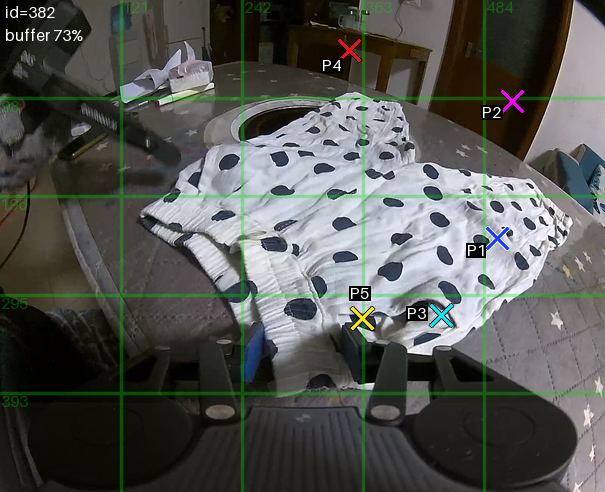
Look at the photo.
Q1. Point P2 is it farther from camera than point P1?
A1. yes

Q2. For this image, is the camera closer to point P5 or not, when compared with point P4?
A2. yes

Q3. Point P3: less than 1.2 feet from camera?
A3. yes

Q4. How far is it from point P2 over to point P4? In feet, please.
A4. 5 feet

